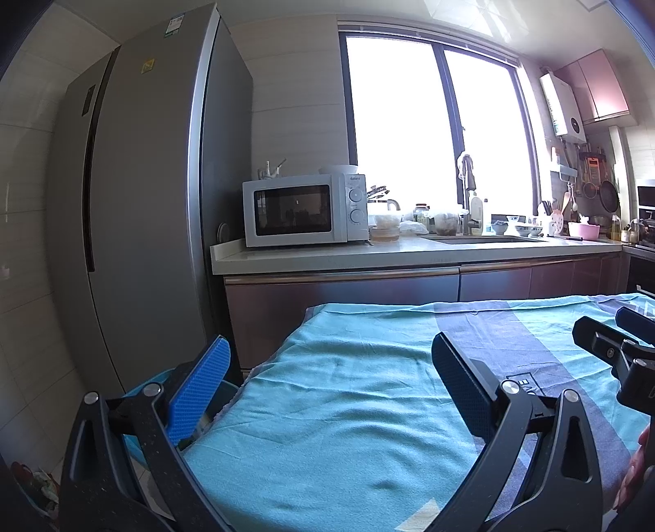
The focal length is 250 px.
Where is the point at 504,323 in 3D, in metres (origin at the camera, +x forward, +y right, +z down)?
(0.362, 0.313, 0.107)

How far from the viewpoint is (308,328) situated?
16.33 inches

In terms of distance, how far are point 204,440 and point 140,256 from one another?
2.145ft

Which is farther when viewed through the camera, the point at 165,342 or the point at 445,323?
the point at 165,342

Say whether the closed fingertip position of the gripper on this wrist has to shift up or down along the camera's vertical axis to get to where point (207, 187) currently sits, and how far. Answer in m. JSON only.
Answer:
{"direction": "up", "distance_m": 0.272}

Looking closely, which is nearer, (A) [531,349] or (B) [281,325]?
(A) [531,349]

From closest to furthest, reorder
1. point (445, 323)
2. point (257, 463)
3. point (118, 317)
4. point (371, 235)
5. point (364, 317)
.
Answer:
point (257, 463)
point (445, 323)
point (364, 317)
point (118, 317)
point (371, 235)

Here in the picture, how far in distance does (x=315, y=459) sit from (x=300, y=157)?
1.251m

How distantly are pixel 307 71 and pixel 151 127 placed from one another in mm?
959

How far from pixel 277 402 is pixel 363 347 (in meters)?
0.155

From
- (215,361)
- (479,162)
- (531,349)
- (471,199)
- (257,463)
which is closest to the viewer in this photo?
(215,361)

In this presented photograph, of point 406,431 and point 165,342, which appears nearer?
point 406,431

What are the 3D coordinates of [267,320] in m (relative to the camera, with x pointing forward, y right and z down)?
(0.731, -0.186, 0.172)

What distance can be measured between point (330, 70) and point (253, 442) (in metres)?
1.549

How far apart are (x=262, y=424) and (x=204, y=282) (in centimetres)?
56.9

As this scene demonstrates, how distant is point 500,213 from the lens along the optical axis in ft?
4.460

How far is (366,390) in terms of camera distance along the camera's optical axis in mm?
251

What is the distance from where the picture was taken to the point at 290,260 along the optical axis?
700mm

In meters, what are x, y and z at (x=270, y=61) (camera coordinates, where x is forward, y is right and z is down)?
(1.066, -0.339, -1.155)

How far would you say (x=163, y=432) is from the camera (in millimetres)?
43

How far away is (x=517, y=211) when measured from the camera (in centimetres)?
137.0

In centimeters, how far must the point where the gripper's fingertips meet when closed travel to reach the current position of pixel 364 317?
33.7

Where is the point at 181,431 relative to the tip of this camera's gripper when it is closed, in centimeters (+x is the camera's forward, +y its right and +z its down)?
(-7.2, -4.9, 2.1)

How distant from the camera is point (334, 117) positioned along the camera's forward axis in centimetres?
116.2

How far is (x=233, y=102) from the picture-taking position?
0.844 m

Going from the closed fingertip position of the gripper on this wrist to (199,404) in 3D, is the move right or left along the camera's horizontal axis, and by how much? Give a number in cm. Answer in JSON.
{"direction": "left", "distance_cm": 4.8}

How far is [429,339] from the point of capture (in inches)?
13.87
